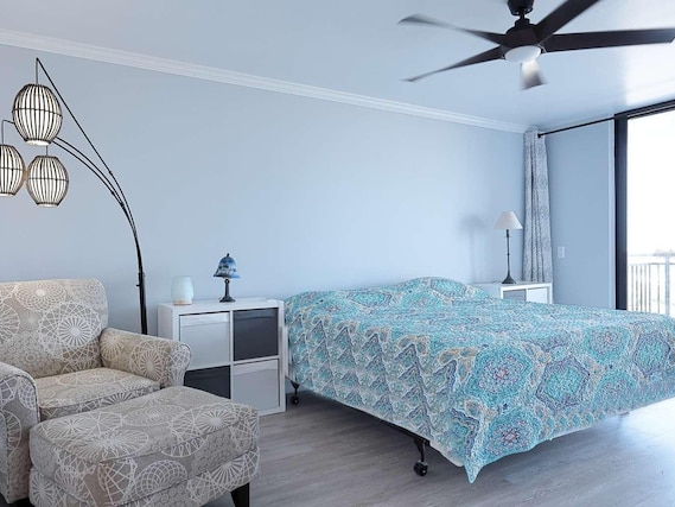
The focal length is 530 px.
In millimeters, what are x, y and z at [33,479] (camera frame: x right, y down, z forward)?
(-1120, 831, 1937)

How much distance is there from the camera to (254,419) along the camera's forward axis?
6.92 ft

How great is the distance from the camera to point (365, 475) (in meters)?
2.53

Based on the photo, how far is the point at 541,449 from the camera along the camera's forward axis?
112 inches

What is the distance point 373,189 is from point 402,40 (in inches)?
58.4

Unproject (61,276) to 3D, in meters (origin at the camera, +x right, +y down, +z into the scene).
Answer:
(-1.66, 0.14, 3.17)

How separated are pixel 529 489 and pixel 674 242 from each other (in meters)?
3.69

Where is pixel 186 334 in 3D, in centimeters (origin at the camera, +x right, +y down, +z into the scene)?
(-90, 48, 315)

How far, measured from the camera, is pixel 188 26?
2.95 metres

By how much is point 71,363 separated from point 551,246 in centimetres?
449

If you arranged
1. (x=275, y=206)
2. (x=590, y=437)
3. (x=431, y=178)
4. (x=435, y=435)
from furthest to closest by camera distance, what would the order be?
(x=431, y=178) > (x=275, y=206) > (x=590, y=437) > (x=435, y=435)

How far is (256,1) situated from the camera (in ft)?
8.73

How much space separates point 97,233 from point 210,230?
73 centimetres

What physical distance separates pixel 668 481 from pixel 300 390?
7.54 feet

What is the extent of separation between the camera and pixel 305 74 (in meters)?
3.76

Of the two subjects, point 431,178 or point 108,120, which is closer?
point 108,120

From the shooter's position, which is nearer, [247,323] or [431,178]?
[247,323]

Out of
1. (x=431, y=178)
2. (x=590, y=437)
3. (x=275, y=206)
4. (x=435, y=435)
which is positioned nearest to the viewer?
(x=435, y=435)

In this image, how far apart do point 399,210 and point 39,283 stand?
2.85m

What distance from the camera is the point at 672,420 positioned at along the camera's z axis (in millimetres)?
3273

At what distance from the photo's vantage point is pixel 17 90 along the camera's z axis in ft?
10.0

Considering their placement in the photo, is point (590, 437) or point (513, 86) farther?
point (513, 86)

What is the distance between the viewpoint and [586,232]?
514 cm
